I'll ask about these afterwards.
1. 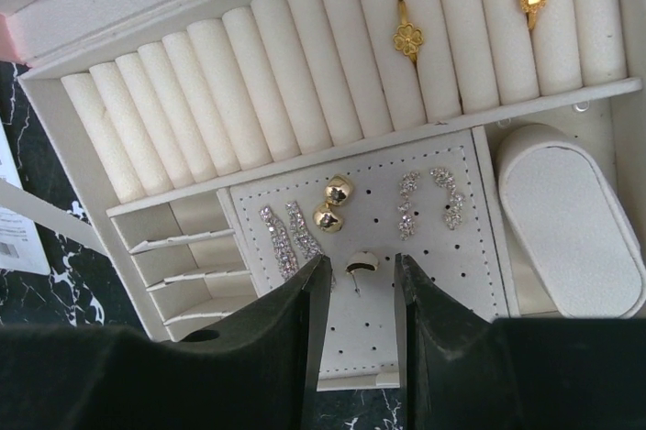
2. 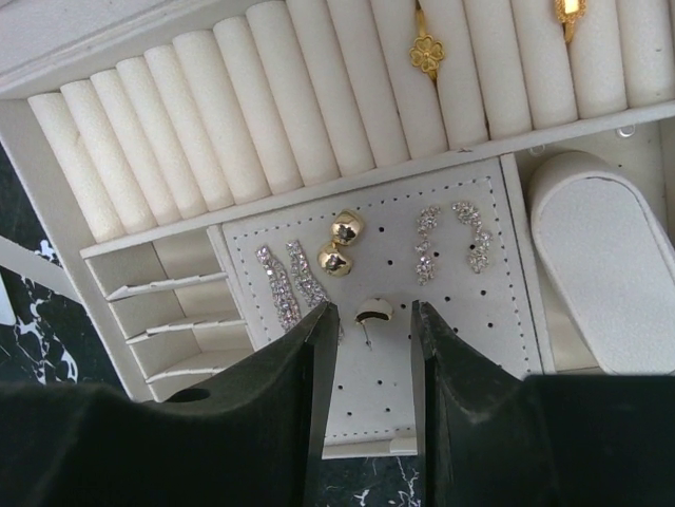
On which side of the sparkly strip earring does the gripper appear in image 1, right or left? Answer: left
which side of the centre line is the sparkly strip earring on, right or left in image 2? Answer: right
